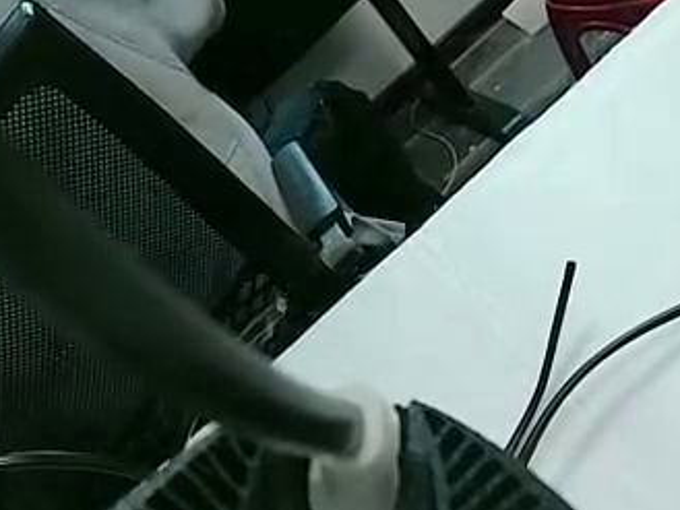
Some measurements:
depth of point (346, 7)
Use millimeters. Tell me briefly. Depth: 1822 mm.
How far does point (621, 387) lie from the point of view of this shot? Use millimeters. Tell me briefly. 311 mm, roughly.
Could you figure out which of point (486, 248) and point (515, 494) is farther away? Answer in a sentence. It would be point (486, 248).
